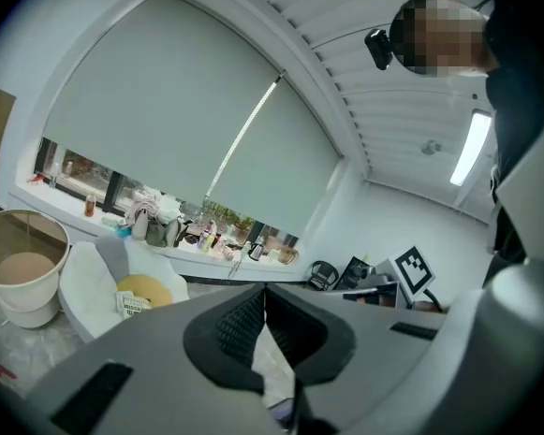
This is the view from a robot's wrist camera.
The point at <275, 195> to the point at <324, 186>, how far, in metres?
~1.04 meters.
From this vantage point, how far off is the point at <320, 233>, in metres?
~2.40 meters.
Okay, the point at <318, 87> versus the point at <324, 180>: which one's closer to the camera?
The point at <318, 87>.
